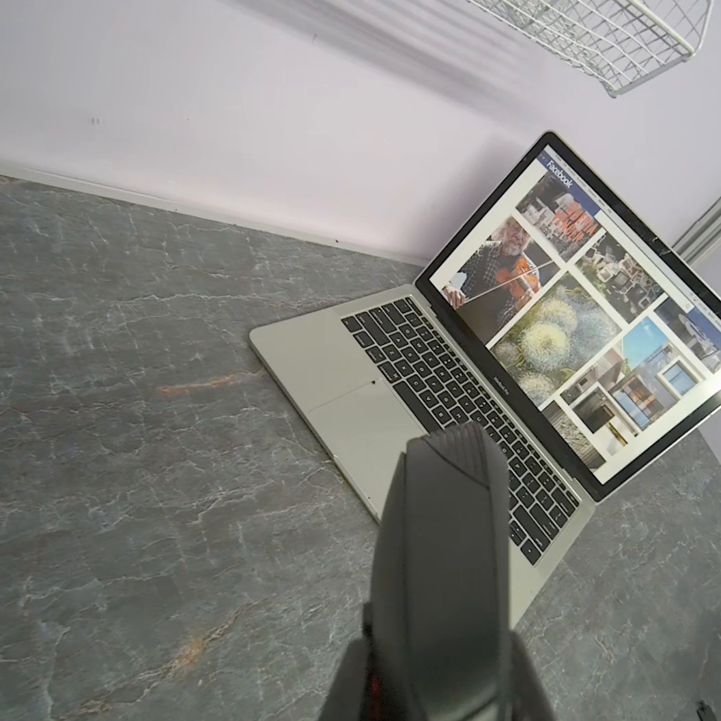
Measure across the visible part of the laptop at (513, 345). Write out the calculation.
Physical size ≈ 36.2 cm
Endpoints: (362, 499), (639, 219)
Size in the image = √((639 − 362)² + (499 − 219)²) = 394 px
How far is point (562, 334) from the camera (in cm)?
47.7
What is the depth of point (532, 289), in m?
0.48
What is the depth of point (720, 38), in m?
0.51
